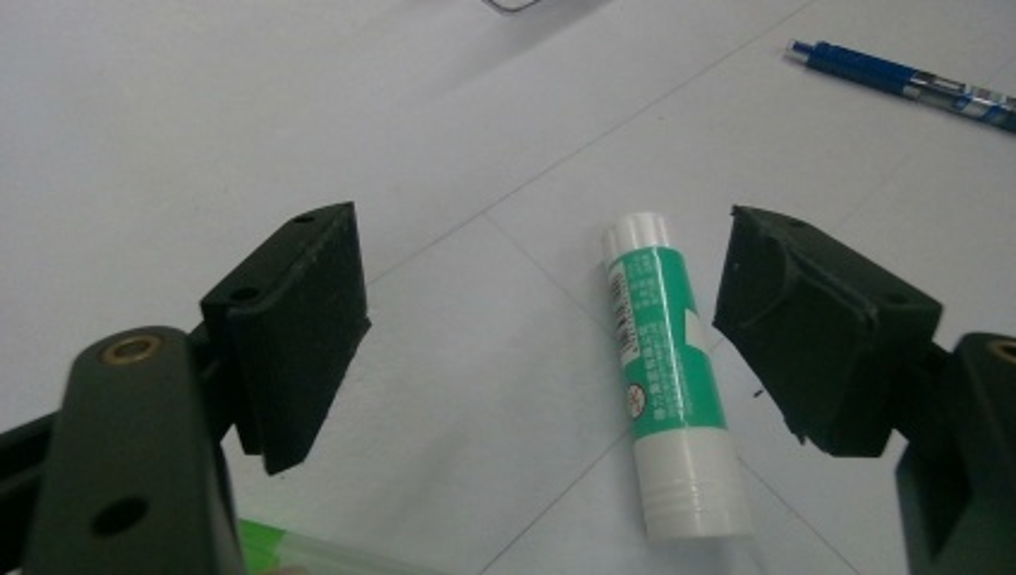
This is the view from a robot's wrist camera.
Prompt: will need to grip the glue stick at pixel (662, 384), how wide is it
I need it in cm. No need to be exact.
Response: 2 centimeters

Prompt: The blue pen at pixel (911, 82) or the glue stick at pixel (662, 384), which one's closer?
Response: the glue stick

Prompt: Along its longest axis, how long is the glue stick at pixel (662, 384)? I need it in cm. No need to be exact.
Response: 9 centimeters

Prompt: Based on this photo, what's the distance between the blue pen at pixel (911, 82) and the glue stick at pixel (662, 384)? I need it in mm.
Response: 210 millimeters

